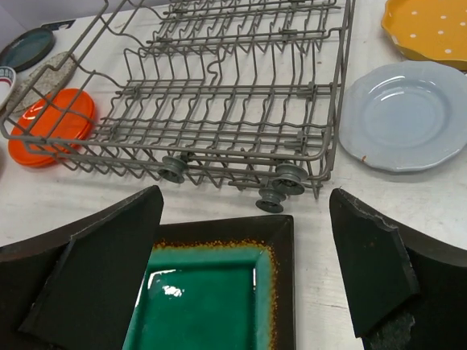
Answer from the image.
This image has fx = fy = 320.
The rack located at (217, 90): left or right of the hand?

left

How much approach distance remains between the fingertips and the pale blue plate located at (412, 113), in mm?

about 193 millimeters

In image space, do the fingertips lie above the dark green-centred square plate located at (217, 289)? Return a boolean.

true

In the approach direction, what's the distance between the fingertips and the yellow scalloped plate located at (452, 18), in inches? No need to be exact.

about 14 inches

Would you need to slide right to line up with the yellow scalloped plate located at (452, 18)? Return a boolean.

true

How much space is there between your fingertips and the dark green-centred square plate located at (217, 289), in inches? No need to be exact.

about 8 inches

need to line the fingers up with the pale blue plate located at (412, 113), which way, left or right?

right

